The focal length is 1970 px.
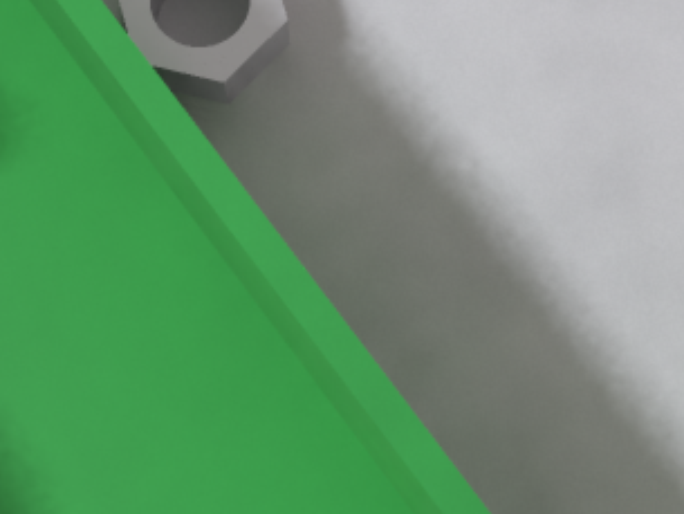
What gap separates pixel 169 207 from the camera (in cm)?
49.0

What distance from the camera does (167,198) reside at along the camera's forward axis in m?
0.49

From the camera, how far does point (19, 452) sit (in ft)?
1.57

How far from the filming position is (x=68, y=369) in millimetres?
482

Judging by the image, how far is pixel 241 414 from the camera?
480mm
